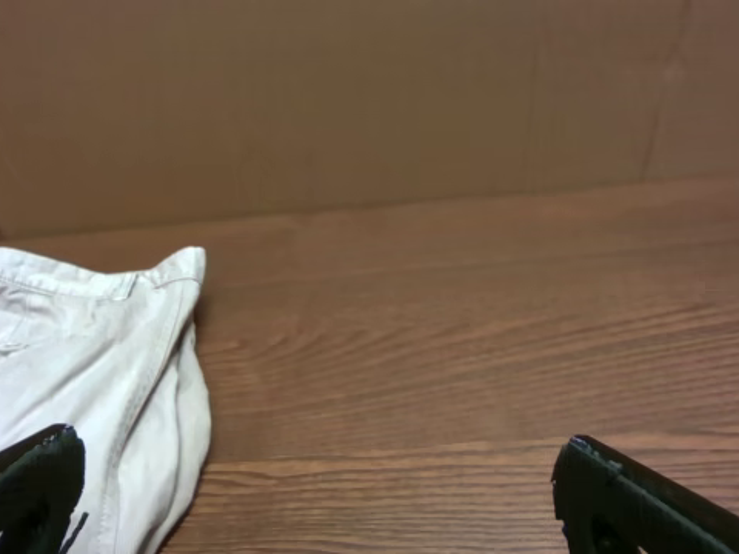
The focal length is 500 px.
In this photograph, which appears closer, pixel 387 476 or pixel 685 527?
pixel 685 527

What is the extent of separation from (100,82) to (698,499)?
0.617 meters

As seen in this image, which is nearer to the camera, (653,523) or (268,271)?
(653,523)

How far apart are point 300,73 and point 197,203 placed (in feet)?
0.668

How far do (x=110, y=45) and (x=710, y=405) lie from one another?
610 mm

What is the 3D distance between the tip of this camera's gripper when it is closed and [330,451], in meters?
0.218

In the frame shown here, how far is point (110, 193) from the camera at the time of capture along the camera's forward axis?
59.1 cm

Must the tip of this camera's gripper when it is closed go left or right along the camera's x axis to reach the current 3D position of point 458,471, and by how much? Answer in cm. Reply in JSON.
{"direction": "right", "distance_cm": 5.9}

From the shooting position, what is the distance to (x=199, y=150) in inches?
22.48

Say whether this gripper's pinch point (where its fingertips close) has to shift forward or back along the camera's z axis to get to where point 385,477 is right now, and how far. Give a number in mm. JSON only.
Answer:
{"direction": "forward", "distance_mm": 189}

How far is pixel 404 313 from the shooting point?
1.382 feet

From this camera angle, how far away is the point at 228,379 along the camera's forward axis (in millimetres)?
359

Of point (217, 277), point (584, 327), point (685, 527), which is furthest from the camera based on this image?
point (217, 277)

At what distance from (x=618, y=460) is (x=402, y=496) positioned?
21.2 centimetres

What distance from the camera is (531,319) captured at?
0.407 m

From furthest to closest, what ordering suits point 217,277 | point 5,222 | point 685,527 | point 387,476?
point 5,222
point 217,277
point 387,476
point 685,527

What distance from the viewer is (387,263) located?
1.625 feet

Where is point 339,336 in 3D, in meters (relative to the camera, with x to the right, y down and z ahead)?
(-0.025, 0.047, 0.398)

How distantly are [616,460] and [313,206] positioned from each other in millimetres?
560

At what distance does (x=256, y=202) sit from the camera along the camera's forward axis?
611 mm

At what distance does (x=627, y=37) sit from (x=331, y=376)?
0.476 m

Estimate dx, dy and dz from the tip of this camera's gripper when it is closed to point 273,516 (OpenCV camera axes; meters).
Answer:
(-0.042, 0.095, 0.169)

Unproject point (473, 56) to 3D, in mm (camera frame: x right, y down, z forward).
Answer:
(109, -234, 542)

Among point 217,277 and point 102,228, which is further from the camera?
point 102,228

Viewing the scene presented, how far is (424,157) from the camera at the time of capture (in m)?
0.597

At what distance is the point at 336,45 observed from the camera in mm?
523

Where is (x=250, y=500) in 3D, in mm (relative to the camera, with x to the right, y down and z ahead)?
(-67, 125, 272)
